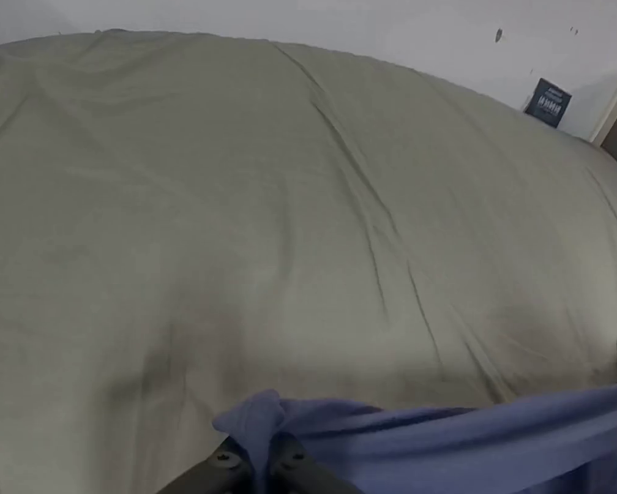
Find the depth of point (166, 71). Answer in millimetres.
484 millimetres.
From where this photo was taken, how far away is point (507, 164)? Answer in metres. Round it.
0.54 metres.
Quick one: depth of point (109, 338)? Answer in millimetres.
194 millimetres.
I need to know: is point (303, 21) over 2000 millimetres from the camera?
Nope.
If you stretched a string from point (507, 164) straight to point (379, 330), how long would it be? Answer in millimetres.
459 millimetres.
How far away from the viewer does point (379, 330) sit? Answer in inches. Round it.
10 inches.
